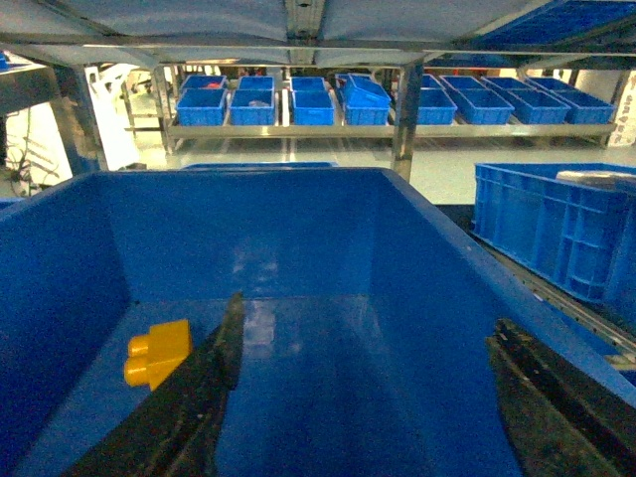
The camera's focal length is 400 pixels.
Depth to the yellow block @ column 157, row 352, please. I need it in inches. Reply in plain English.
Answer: The estimated depth of the yellow block @ column 157, row 352 from the camera is 14.2 inches.
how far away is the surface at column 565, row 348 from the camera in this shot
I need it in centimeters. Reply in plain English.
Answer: From the viewpoint of this photo, the surface at column 565, row 348 is 16.1 centimeters away.
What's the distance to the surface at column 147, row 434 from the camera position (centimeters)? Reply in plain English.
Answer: In this image, the depth of the surface at column 147, row 434 is roughly 6.5 centimeters.
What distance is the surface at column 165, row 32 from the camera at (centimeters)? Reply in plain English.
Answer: From where the picture was taken, the surface at column 165, row 32 is about 48.0 centimeters away.
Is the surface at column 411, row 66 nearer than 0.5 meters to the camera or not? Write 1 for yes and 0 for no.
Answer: 0
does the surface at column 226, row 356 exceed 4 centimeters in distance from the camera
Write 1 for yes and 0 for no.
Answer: 1
